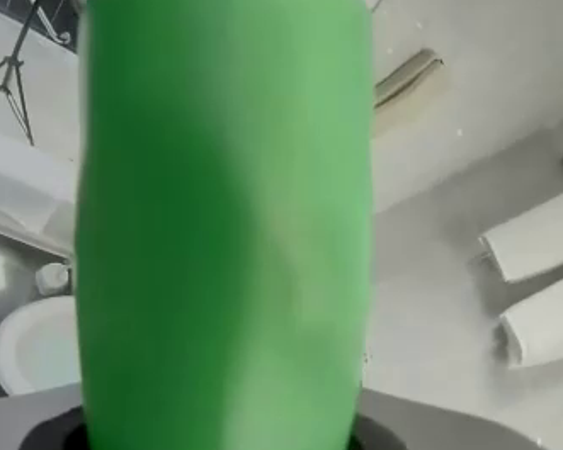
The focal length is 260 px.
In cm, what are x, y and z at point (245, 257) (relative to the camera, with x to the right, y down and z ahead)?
(-0.6, 0.6, 4.6)

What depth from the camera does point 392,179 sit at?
2.342 ft

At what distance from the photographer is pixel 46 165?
22.49 inches

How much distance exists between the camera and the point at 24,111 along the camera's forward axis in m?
0.605

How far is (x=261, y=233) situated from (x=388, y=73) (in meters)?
0.536

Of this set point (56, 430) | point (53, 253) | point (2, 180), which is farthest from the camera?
point (53, 253)

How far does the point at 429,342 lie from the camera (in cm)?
60.2

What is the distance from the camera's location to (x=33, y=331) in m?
0.419

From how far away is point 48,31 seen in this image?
63.8 cm

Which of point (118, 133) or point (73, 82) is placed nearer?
point (118, 133)

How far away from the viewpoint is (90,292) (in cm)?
4.3

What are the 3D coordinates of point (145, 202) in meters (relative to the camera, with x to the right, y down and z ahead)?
(-0.025, -0.004, 0.043)

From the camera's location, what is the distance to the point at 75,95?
0.799m

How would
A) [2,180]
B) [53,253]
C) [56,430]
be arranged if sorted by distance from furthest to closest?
[53,253] → [2,180] → [56,430]

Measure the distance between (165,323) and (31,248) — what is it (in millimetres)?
1134

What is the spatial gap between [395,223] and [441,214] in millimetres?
135

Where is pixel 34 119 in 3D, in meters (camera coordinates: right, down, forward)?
(-0.902, -0.426, 0.646)

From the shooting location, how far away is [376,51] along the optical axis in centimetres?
41.5

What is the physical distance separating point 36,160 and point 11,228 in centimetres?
31.9

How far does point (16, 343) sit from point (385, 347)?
3.143ft

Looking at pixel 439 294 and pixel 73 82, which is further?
pixel 73 82

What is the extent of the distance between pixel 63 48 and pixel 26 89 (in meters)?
0.282

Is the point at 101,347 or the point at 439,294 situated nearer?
the point at 101,347
